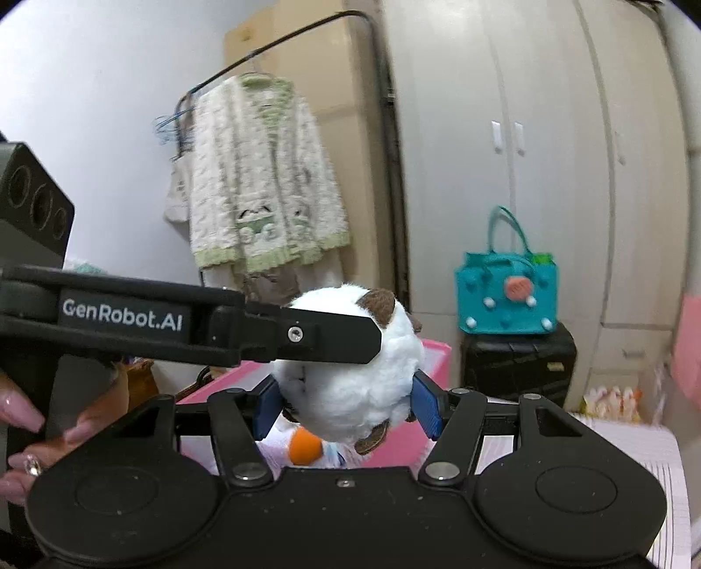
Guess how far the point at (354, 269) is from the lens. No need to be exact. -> Approximately 128 centimetres
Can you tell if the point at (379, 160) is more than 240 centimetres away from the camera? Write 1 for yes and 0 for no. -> 0
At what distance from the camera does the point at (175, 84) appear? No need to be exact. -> Approximately 111 centimetres
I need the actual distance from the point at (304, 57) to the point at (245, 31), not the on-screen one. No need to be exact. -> Approximately 53 centimetres
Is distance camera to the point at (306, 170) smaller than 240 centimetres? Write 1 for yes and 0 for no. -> 1
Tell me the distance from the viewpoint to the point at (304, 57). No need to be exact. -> Approximately 104 centimetres
